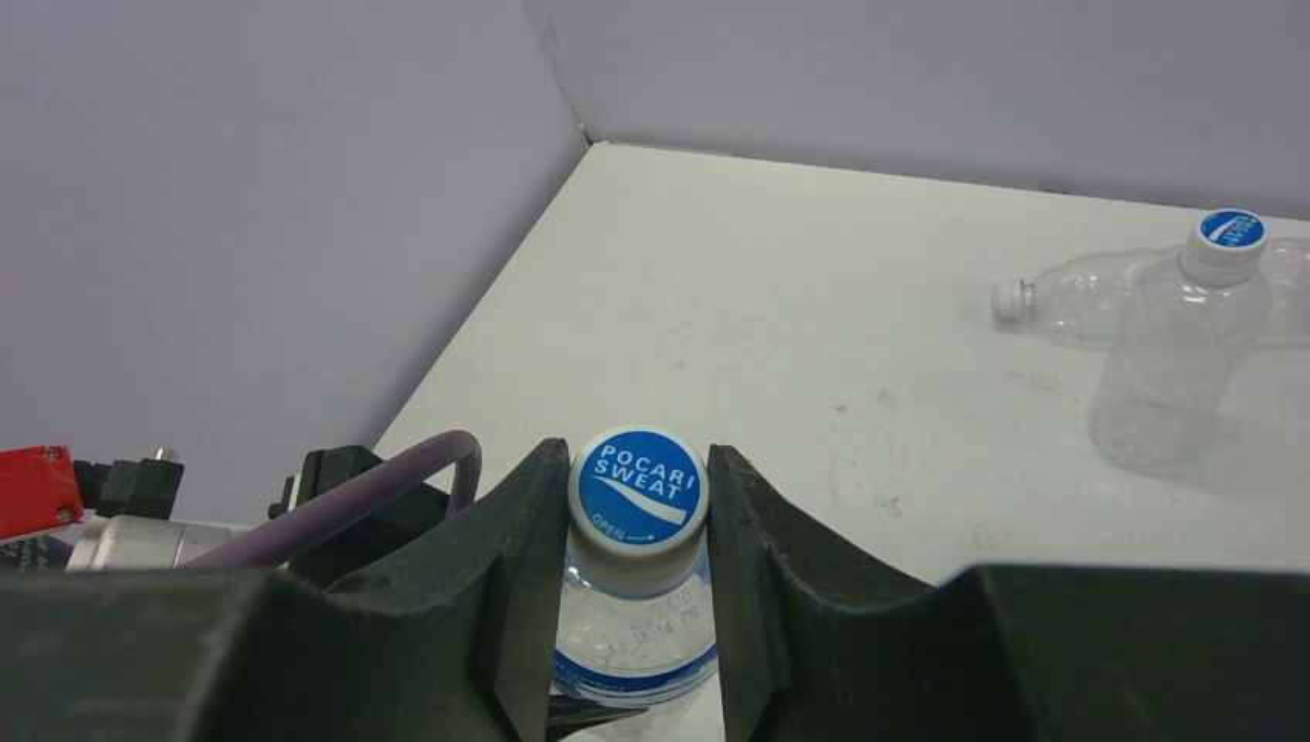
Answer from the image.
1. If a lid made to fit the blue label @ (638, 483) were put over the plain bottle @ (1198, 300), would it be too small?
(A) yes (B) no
A
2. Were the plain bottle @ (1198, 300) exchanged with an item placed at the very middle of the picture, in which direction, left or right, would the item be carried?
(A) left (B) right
B
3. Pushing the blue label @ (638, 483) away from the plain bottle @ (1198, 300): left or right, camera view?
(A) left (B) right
A
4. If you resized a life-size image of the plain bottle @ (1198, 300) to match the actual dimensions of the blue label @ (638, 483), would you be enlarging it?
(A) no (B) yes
A
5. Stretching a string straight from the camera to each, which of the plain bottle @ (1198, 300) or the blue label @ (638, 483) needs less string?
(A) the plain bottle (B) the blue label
B
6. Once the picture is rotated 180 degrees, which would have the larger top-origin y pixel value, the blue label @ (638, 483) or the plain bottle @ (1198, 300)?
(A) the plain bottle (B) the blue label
A
